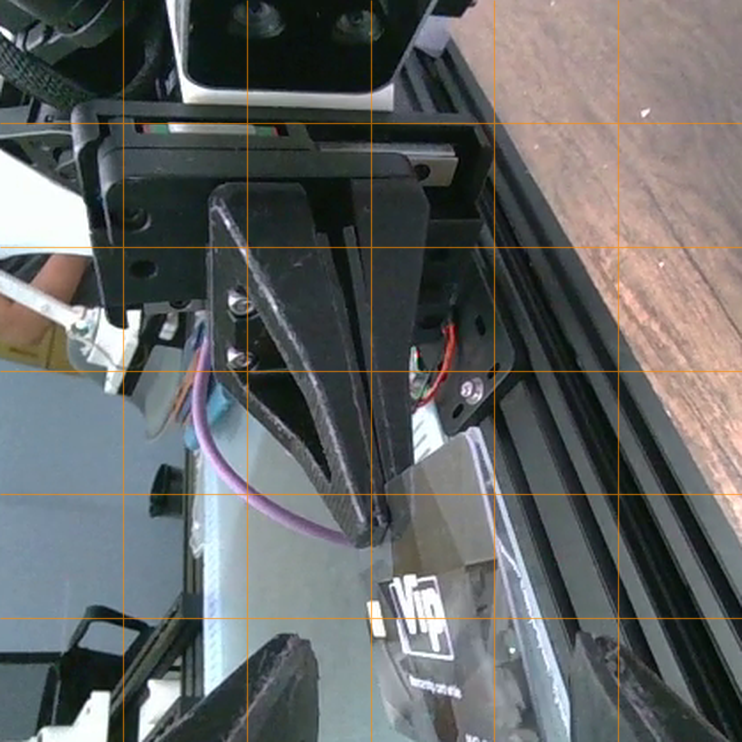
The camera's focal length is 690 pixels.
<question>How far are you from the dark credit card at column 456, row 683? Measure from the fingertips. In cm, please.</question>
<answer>2.6</answer>
